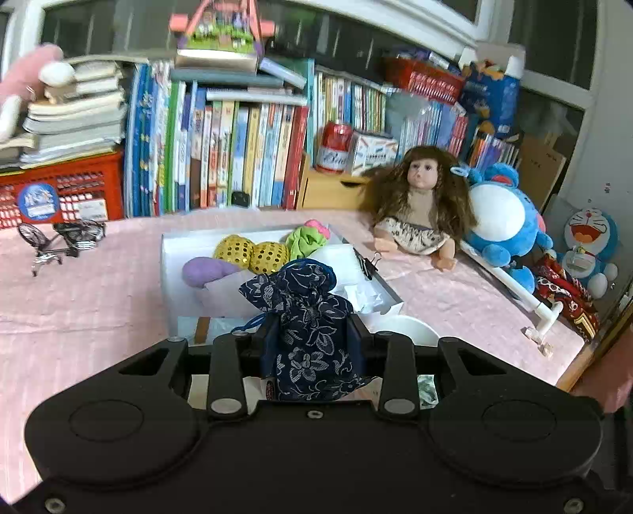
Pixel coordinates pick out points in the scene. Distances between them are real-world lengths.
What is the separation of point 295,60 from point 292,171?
25.1cm

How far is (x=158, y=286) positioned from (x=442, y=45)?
1.01 meters

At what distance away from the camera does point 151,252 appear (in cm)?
42.5

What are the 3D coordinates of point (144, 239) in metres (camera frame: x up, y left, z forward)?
(0.017, 0.293, 0.448)

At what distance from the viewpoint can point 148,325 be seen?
1.003 feet

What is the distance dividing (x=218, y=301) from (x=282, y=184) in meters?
0.39

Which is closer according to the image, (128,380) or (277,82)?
(128,380)

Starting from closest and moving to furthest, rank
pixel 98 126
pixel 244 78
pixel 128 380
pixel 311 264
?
pixel 128 380 → pixel 311 264 → pixel 98 126 → pixel 244 78

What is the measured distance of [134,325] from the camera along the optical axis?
0.30 m

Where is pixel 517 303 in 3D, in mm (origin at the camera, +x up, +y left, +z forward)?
(-113, -422, 503)

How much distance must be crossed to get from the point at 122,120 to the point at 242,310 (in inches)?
15.11

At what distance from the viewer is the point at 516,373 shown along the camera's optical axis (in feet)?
0.21

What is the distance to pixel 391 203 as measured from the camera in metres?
0.59

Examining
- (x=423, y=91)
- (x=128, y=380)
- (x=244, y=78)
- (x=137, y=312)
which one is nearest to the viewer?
(x=128, y=380)

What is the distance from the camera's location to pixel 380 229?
0.59 m

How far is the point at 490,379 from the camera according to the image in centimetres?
6.2

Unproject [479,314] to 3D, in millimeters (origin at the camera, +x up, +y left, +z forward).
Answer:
(-115, -289, 453)

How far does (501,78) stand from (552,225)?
45.6cm

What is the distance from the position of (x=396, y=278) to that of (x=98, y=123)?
0.58 m

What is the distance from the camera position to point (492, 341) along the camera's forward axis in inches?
15.66

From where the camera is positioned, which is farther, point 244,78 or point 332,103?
point 332,103

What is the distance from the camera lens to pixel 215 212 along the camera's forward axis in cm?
58.0

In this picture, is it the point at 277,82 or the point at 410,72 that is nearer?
the point at 277,82
